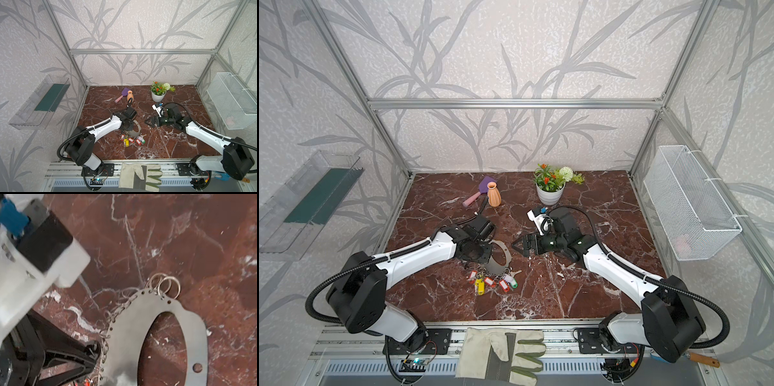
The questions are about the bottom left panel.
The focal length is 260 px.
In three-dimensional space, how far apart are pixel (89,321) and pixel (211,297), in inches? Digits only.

6

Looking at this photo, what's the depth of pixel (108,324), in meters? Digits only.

0.34

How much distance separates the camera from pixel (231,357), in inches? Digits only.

9

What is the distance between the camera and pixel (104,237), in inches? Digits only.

16

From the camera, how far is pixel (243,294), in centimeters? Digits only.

26

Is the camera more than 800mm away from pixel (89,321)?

nope

